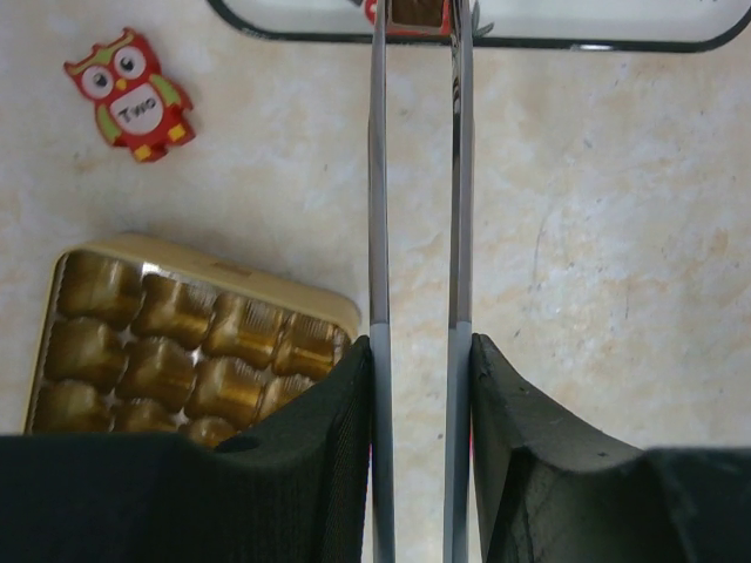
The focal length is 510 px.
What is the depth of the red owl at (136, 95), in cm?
31.7
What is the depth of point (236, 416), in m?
0.327
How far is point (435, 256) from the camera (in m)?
0.360
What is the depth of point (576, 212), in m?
0.361
